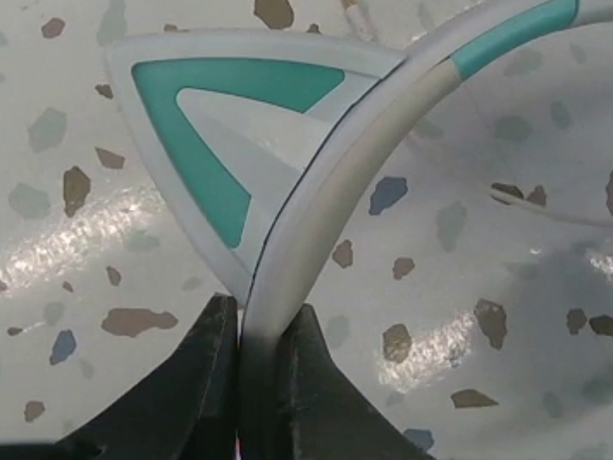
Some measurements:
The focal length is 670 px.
The spot at [210, 83] or the spot at [496, 188]: which one is farther away from the camera?
the spot at [496, 188]
Estimate the true distance between the spot at [210, 83] and the spot at [233, 231].
Roughly 0.026 m in a straight line.
Need the camera-distance difference: the spot at [357, 316] minus the spot at [221, 162].
Roughly 0.157 m.
Find the depth of the spot at [588, 248].
0.272 m.
the spot at [541, 340] or the spot at [233, 231] nearer to camera
It looks like the spot at [233, 231] is nearer.
